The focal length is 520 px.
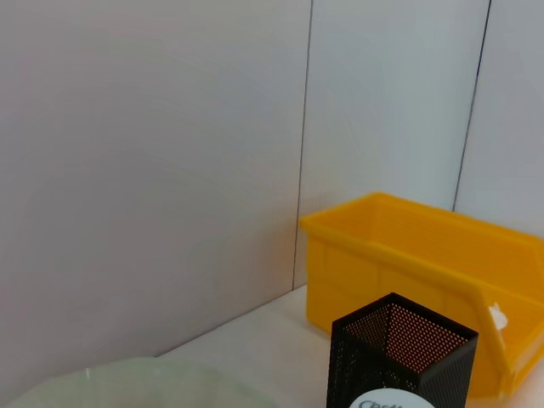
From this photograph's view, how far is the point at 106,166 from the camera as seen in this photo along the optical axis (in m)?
0.398

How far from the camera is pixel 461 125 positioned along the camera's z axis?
2.731 feet

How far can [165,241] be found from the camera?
18.14 inches

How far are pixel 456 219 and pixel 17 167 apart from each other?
0.412 metres

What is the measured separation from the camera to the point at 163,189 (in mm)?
443

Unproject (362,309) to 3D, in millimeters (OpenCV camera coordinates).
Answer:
(71, 76, 381)

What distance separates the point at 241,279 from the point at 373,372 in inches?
9.27

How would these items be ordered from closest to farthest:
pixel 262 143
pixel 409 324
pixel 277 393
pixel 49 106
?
pixel 49 106 → pixel 409 324 → pixel 277 393 → pixel 262 143

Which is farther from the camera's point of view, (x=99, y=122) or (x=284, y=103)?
(x=284, y=103)

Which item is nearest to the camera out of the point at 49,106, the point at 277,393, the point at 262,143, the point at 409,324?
the point at 49,106

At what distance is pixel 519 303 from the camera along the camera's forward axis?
0.505 m

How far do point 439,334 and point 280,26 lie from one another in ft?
0.998

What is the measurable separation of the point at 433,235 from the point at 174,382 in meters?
0.314

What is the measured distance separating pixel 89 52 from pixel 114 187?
103mm

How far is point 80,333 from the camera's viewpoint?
1.391 feet

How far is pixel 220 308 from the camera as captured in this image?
540 millimetres

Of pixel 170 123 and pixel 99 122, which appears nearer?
pixel 99 122

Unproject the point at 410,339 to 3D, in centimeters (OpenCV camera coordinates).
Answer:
(11.1, 10.2, 39.9)

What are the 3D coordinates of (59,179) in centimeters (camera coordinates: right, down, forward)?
(-14.8, -1.9, 37.4)

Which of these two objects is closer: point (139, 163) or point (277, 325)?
point (139, 163)

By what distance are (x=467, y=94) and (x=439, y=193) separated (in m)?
0.160

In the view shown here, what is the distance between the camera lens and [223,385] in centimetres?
38.4

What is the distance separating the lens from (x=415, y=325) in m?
0.394
